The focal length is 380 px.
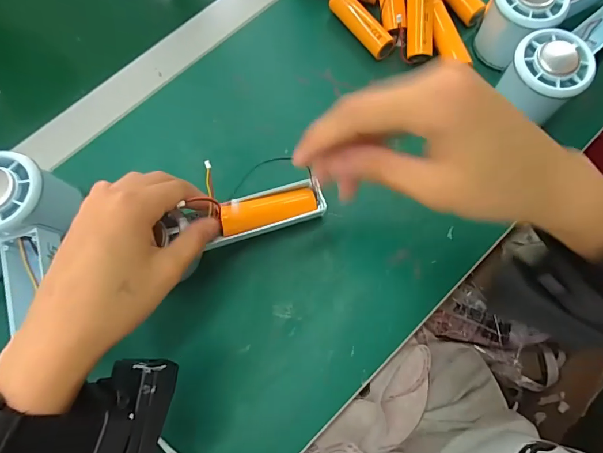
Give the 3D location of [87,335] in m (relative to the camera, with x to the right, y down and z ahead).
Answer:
(-0.102, 0.052, 0.191)

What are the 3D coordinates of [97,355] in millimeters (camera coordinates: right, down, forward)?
(-100, 64, 198)

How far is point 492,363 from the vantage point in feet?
2.42

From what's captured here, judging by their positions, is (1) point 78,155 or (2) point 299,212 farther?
(1) point 78,155

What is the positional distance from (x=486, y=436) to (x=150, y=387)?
1.066 ft

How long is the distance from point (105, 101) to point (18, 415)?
259 mm

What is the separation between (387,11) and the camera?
32.7cm

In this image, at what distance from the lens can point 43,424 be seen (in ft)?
0.61

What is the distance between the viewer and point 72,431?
0.20m

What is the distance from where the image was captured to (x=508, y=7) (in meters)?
0.28

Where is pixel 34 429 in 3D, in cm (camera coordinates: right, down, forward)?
(-11.9, 9.1, 18.2)

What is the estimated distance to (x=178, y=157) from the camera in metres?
0.34

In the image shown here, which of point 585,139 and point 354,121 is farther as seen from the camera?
point 585,139

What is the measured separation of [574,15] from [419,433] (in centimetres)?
43.4

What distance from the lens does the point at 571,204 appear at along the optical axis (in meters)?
0.16

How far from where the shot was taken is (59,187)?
28.5 cm

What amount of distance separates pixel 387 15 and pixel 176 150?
221mm

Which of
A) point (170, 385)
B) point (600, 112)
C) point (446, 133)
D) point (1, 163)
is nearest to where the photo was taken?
point (446, 133)

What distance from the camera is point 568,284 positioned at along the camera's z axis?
0.576 ft

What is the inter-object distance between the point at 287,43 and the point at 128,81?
0.15 metres

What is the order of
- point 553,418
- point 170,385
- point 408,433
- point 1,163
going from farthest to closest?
point 553,418
point 408,433
point 1,163
point 170,385

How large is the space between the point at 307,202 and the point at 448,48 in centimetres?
19.3

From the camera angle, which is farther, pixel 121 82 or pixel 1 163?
pixel 121 82
